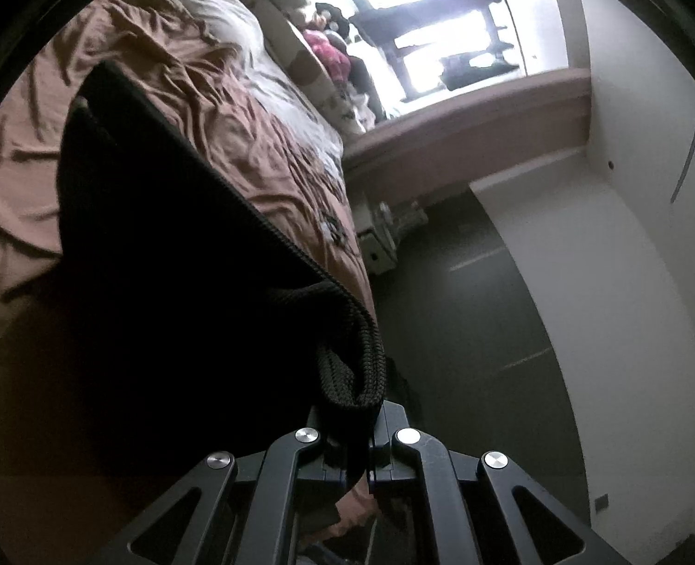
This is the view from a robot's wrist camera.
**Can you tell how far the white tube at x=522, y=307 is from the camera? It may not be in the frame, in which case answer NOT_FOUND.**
NOT_FOUND

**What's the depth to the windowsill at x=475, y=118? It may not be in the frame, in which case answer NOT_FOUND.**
around 135 cm

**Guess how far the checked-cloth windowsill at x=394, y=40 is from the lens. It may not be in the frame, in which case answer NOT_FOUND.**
NOT_FOUND

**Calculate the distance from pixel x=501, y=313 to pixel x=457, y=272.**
around 39 cm

